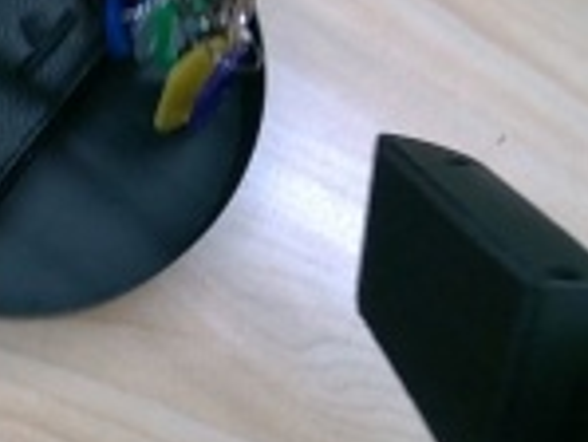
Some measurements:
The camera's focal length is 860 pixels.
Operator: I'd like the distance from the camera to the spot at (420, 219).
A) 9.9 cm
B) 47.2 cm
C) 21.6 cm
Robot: A
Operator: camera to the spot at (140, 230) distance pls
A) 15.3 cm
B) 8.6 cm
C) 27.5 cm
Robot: C
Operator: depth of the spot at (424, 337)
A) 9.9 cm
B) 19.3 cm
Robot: A
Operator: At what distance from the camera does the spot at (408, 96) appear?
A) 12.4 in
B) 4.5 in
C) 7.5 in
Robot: A
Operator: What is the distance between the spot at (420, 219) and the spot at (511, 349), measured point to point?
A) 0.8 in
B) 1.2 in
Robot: A
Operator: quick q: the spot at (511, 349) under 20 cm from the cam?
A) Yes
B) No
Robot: A
